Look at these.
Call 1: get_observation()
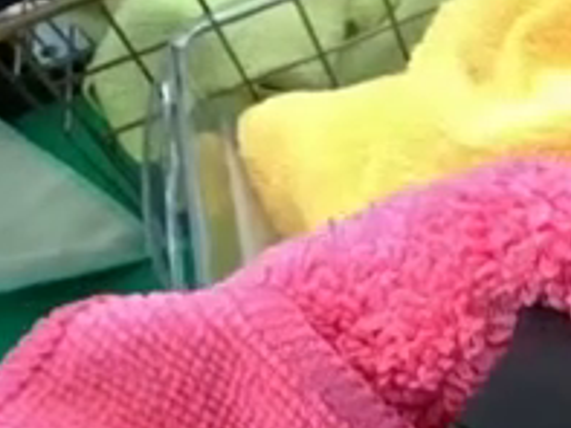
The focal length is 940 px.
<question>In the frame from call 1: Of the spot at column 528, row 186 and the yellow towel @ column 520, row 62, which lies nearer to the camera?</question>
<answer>the spot at column 528, row 186</answer>
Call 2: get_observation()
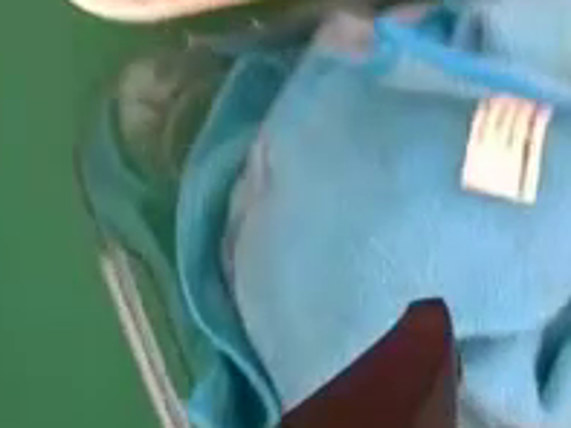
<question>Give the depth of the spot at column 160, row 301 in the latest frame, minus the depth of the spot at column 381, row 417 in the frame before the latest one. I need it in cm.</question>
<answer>26 centimetres</answer>
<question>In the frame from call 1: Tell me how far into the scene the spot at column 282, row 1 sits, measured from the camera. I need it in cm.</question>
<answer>approx. 31 centimetres</answer>
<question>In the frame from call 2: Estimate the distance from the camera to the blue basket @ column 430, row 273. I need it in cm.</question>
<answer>approx. 25 centimetres</answer>
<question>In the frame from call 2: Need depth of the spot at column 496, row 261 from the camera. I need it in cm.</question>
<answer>approx. 26 centimetres</answer>
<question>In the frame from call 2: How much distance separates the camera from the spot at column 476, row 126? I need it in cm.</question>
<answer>approx. 25 centimetres</answer>
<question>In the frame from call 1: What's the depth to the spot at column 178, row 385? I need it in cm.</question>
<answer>approx. 11 centimetres</answer>
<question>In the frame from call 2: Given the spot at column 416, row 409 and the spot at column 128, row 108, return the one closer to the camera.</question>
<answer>the spot at column 416, row 409</answer>
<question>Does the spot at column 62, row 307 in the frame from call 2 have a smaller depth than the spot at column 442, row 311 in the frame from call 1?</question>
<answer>no</answer>
